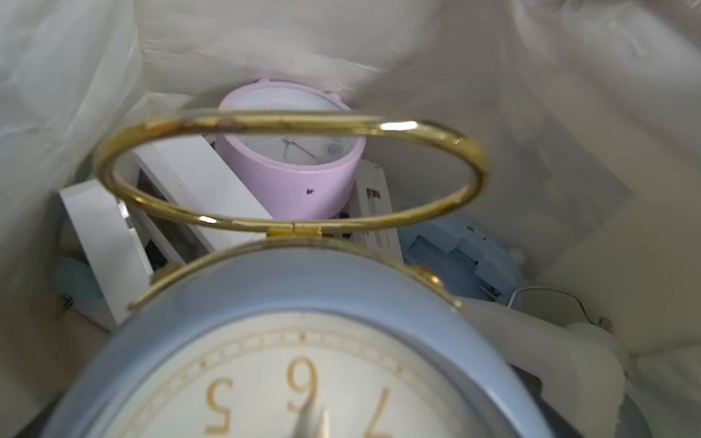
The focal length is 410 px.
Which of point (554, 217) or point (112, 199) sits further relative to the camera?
point (554, 217)

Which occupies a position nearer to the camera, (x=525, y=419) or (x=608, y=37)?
(x=525, y=419)

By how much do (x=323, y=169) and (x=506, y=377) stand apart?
0.141m

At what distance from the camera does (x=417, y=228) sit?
267 millimetres

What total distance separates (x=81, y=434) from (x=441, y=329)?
0.053 m

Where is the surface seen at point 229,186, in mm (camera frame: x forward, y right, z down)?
(183, -56, -14)

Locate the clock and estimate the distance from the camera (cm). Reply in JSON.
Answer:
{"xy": [296, 407], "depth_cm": 6.1}

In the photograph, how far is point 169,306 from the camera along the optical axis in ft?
0.208

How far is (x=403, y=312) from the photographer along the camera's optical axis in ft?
0.220

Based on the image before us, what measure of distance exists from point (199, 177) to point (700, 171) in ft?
0.622

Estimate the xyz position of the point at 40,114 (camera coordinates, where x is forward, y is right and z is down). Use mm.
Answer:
(127, -107, -33)

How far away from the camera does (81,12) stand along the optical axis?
0.401 feet

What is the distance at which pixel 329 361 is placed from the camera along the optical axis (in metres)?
0.063

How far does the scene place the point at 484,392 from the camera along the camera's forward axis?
67 mm

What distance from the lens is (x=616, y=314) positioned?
9.75 inches

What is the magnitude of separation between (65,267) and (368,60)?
0.216 metres

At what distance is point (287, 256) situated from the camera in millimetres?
70

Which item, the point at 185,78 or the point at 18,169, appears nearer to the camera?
the point at 18,169
